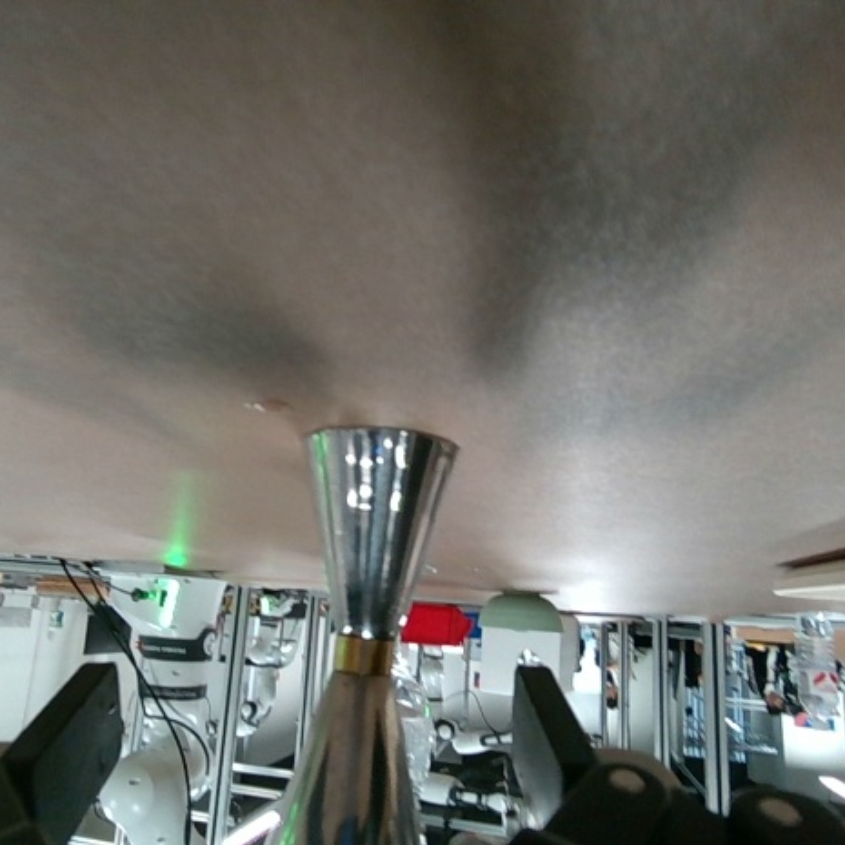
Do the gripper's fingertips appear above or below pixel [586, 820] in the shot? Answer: The gripper's fingertips appear above pixel [586, 820] in the shot.
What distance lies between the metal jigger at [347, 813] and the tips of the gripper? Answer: Around 24 millimetres, I'd say.
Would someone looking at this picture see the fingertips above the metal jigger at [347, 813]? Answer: Yes.
